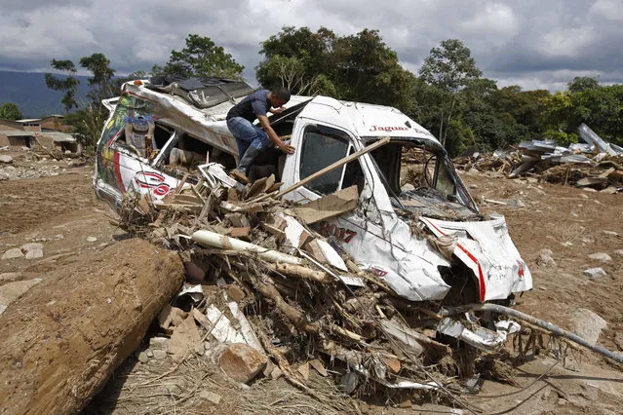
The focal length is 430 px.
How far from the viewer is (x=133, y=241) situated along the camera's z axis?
4.43m

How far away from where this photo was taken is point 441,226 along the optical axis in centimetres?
431

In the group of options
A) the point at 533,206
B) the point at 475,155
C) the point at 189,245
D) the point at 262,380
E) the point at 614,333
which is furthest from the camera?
the point at 475,155

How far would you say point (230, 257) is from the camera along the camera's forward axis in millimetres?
4387

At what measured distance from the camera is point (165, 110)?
21.9ft

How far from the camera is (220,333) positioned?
414 cm

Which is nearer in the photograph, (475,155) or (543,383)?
(543,383)

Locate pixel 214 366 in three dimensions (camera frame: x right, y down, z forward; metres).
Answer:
(-0.87, 1.43, 3.84)

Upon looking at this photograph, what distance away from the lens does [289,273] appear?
3.98 metres

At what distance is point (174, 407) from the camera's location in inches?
133

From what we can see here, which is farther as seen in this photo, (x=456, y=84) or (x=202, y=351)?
(x=456, y=84)

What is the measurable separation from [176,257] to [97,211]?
691 centimetres

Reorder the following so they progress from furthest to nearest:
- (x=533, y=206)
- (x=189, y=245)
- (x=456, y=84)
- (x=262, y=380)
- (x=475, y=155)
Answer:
1. (x=456, y=84)
2. (x=475, y=155)
3. (x=533, y=206)
4. (x=189, y=245)
5. (x=262, y=380)

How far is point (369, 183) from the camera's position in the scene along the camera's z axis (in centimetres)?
450

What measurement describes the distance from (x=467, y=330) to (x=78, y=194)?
12422 mm

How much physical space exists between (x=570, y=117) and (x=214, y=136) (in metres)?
24.0

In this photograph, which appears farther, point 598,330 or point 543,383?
point 598,330

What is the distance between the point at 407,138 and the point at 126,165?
4.26 meters

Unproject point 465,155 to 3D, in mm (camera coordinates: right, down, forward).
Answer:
(7741, -2621, 21562)

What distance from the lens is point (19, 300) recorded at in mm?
3324

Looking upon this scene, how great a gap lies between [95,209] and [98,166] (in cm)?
374

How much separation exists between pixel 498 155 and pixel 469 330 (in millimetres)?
17872

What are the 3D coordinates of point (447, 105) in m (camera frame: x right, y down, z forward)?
(8.09, -6.08, 25.61)
